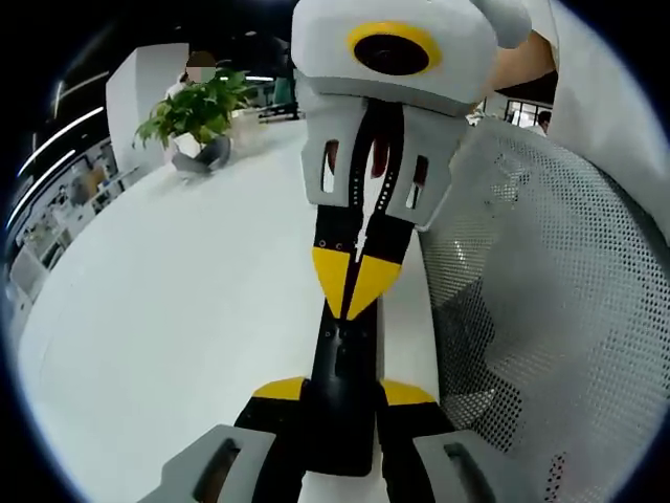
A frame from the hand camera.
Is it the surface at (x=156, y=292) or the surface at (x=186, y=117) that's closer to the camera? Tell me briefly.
That's the surface at (x=156, y=292).
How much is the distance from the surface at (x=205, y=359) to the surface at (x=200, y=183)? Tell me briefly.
Roughly 43.5 centimetres.
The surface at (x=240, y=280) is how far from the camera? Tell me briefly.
I'd estimate 19.0 centimetres.
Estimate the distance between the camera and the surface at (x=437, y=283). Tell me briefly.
19.2 centimetres from the camera.
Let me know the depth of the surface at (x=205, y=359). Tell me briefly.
Roughly 13.1 centimetres.
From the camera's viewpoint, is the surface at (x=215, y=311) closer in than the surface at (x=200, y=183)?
yep
